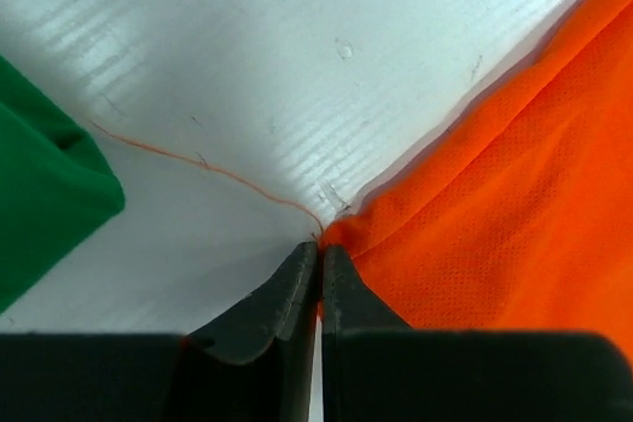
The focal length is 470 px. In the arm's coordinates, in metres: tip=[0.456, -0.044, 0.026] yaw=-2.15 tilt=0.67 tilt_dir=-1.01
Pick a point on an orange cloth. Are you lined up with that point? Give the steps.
Orange cloth: at (570, 207)
Where the gripper would land if it went straight down: (321, 252)
Gap right in the picture ≈ 0.093 m
Gap up in the picture ≈ 0.008 m
Picture right, in the arm's axes = (cos(yaw), sin(yaw)) = (cos(-2.15), sin(-2.15)) = (-0.547, -0.837)
Picture up, in the arm's axes = (-sin(yaw), cos(yaw)) = (0.837, -0.547)
Move = gap right × picture right + gap up × picture up = 0.093 × (-0.547, -0.837) + 0.008 × (0.837, -0.547) = (-0.044, -0.082) m
New position = tip + move = (0.456, -0.044) + (-0.044, -0.082) = (0.412, -0.126) m
Distance to move = √((-0.044)² + (-0.082)²) = 0.093 m
Lined up (within 0.02 m)? 0.093 ≥ 0.02, so no
